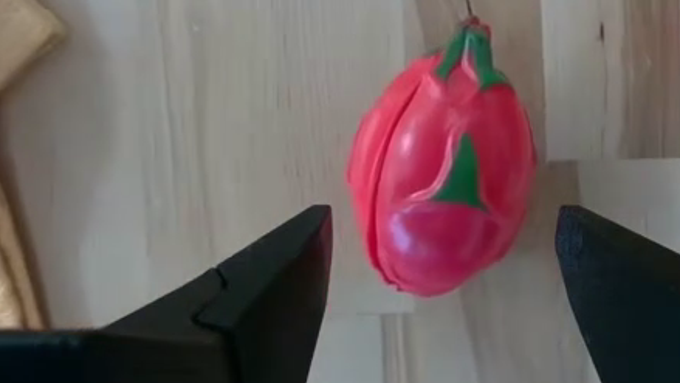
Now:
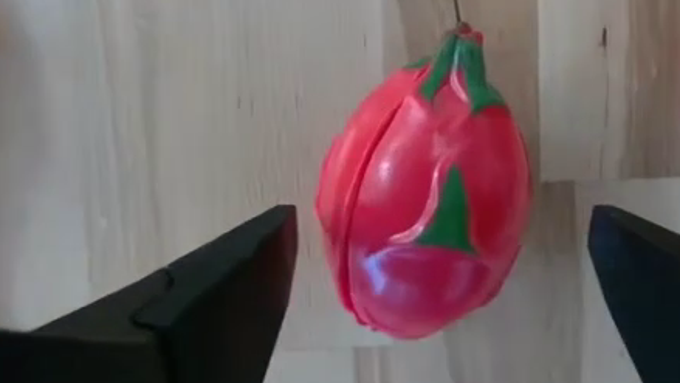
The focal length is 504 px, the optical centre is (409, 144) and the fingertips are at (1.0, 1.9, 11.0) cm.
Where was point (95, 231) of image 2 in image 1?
[152, 211]
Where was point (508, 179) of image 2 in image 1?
[514, 146]
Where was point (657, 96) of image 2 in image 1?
[652, 85]
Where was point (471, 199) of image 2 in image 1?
[481, 162]
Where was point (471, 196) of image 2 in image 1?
[481, 159]
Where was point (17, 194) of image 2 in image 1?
[86, 177]
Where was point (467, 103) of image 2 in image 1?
[476, 81]
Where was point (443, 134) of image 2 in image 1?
[456, 107]
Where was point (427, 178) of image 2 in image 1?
[442, 144]
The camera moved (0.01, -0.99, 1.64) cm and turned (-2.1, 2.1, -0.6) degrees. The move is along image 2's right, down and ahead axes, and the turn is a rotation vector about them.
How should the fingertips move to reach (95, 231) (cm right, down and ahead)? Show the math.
Same point in image 1: (152, 211)
Lens distortion: small
Without the rotation = (152, 211) rotated by (2.1, -2.1, 0.6) degrees = (129, 191)
Disparity in y = 191 - 231 = -40 px
Pixels from centre = 191 - 144 = 47 px
Depth = (focal length · move down - pixels from centre · move ahead) / disparity = (504 · (-0.99) - 47 · 1.64) / (-40) = (-498.96 - 77.08) / (-40) = -576.04 / (-40) = 14.4 cm
Right of the camera = (x - centre x) · depth / focal length = (95 - 409) · 14.4 / 504 = -9.0 cm
Down from the camera = (y - centre y) · depth / focal length = (231 - 144) · 14.4 / 504 = 2.5 cm
Offset = (right, down, depth) - fingertips = (-9.0, 2.5, 14.4) - (1.0, 1.9, 11.0) = (-10.0, 0.6, 3.4) cm
Would the fingertips close on that exact spot? no
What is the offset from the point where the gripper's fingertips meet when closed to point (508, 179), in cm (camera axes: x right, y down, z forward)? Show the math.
Same point in image 1: (514, 146)
Lens distortion: small
Without the rotation = (514, 146) rotated by (2.1, -2.1, 0.6) degrees = (495, 129)
Disparity in y = 129 - 179 = -50 px
Pixels from centre = 129 - 144 = -15 px
Depth = (focal length · move down - pixels from centre · move ahead) / disparity = (504 · (-0.99) - (-15) · 1.64) / (-50) = (-498.96 - (-24.6)) / (-50) = -474.36 / (-50) = 9.5 cm
Right of the camera = (x - centre x) · depth / focal length = (508 - 409) · 9.5 / 504 = 1.9 cm
Down from the camera = (y - centre y) · depth / focal length = (179 - 144) · 9.5 / 504 = 0.7 cm
Offset = (right, down, depth) - fingertips = (1.9, 0.7, 9.5) - (1.0, 1.9, 11.0) = (0.9, -1.2, -1.5) cm
Would the fingertips close on that exact spot? maybe
